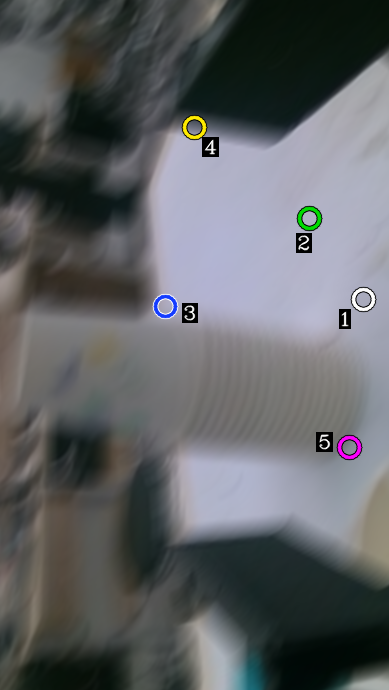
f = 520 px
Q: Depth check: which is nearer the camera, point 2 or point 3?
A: point 2
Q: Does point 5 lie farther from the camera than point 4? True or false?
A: False.
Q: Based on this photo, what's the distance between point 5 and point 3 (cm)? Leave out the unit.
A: 37.6
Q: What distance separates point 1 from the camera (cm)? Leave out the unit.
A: 29.8
